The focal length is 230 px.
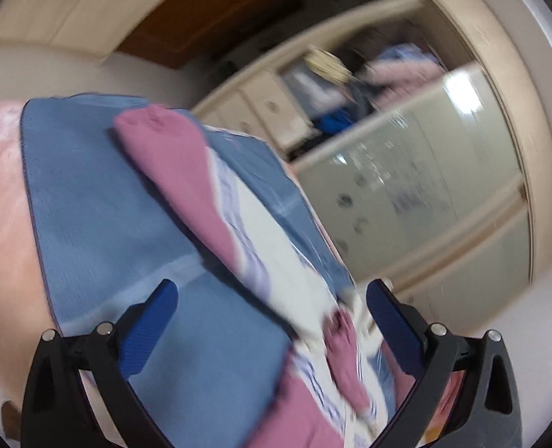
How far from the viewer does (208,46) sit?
1565mm

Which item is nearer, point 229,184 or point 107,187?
point 107,187

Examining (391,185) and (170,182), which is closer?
(170,182)

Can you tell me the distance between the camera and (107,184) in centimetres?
16.3

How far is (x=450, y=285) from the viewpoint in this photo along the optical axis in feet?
3.898

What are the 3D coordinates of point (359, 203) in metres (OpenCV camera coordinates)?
(0.441, -0.105, 1.163)

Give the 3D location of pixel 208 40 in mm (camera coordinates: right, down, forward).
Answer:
(-570, -1577, 1464)

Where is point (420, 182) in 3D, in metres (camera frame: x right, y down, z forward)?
(0.779, -0.215, 1.059)

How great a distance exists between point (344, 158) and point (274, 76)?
0.592m

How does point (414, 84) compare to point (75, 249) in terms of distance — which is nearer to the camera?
point (75, 249)

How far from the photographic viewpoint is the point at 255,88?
111.9 cm

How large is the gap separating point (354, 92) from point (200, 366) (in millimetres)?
1311

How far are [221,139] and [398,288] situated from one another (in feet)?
4.464

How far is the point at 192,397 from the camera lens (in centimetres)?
13.7

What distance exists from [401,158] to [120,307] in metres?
1.256

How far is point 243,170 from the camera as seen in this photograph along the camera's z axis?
1.570ft

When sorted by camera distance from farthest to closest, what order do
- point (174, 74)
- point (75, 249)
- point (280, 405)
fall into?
point (174, 74) > point (280, 405) > point (75, 249)

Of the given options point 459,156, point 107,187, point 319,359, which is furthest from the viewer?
point 459,156

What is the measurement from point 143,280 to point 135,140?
14.5 centimetres

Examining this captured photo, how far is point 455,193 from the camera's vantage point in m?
1.028

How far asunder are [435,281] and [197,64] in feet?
9.514

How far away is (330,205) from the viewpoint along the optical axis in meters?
1.197

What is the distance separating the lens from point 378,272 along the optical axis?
1255 millimetres
